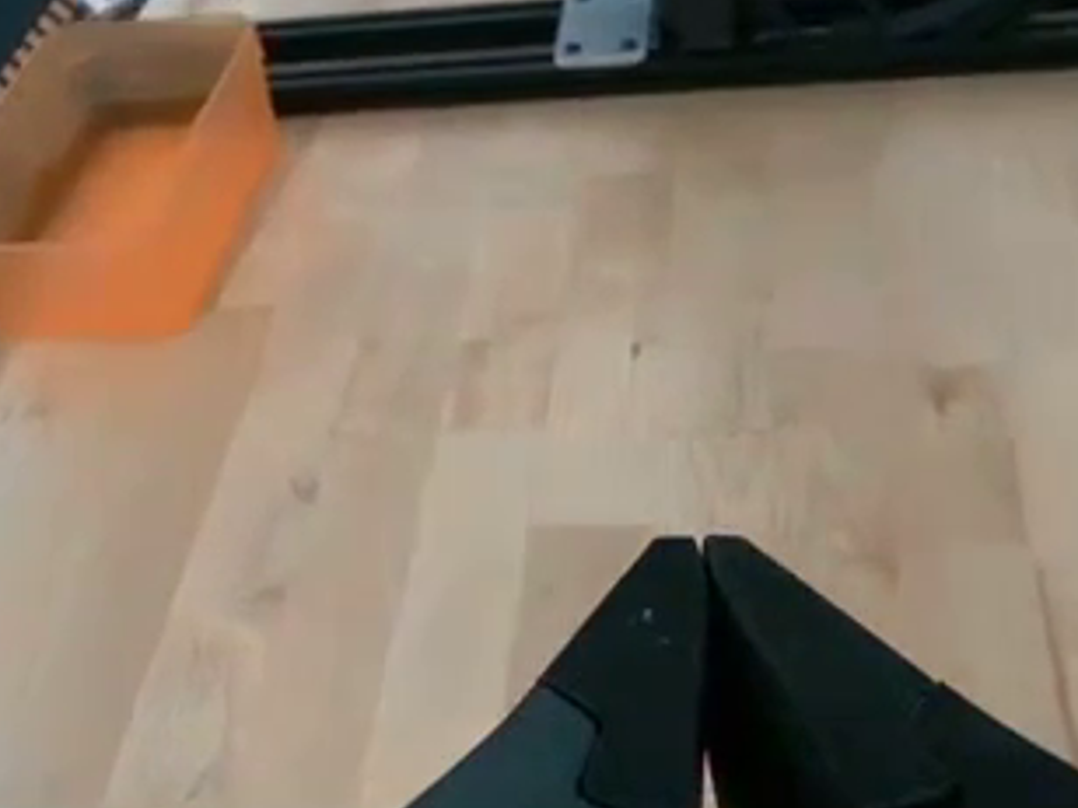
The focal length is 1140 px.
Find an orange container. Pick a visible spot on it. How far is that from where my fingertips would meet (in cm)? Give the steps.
Where the fingertips would meet: pixel (695, 607), depth ≈ 11.0 cm
Orange container: pixel (85, 176), depth ≈ 62.8 cm
Ahead = object depth − fingertip depth = 62.8 − 11.0 = 51.8 cm
Right of the fingertips ≈ -29.1 cm
Down from the fingertips ≈ -14.8 cm
Total distance = √(ahead² + right² + down²) = √(51.8² + (-29.1)² + (-14.8)²) = 61.2 cm
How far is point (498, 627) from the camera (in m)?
0.419
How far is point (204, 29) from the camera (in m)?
0.606
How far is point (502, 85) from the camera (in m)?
0.628
